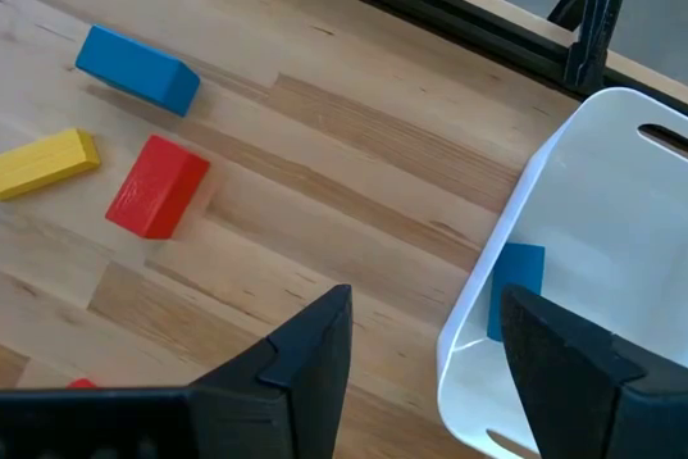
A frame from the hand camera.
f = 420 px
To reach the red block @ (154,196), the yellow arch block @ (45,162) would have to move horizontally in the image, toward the right.
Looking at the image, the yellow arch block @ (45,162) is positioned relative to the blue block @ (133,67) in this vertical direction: down.
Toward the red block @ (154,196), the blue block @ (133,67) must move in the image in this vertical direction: down.
